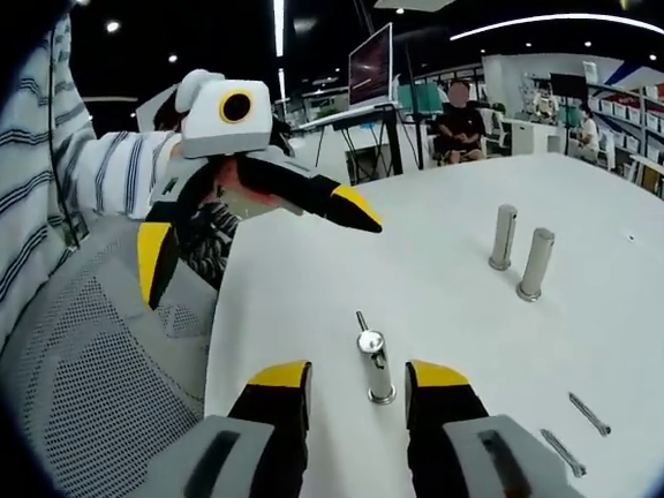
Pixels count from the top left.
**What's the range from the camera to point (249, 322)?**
About 22.7 cm.

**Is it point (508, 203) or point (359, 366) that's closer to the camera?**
Point (359, 366).

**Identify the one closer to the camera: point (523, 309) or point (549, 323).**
Point (549, 323).

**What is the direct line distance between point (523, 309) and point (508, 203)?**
About 24.7 cm.

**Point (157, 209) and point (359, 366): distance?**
About 17.2 cm.

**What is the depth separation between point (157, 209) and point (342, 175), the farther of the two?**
About 181.0 cm.

